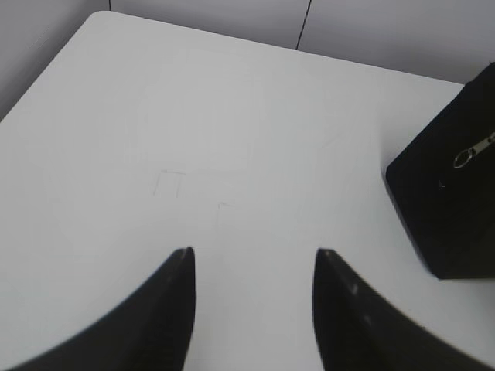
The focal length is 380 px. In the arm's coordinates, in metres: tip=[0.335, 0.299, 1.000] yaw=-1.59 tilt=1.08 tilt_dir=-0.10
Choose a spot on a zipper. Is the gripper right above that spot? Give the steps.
Zipper: pixel (481, 147)
Going straight down, the gripper lands: below the picture
Gap right in the picture ≈ 0.215 m
Gap up in the picture ≈ 0.184 m
Picture right, in the arm's axes = (cos(yaw), sin(yaw)) = (cos(-1.59), sin(-1.59)) = (-0.019, -1.000)
Picture up, in the arm's axes = (-sin(yaw), cos(yaw)) = (1.000, -0.019)
Move = gap right × picture right + gap up × picture up = 0.215 × (-0.019, -1.000) + 0.184 × (1.000, -0.019) = (0.180, -0.218) m
Goal = tip + move = (0.335, 0.299) + (0.180, -0.218) = (0.515, 0.081) m
Length of the move = √(0.180² + (-0.218)²) = 0.283 m
Lined up (within 0.02 m)? 0.283 ≥ 0.02, so no
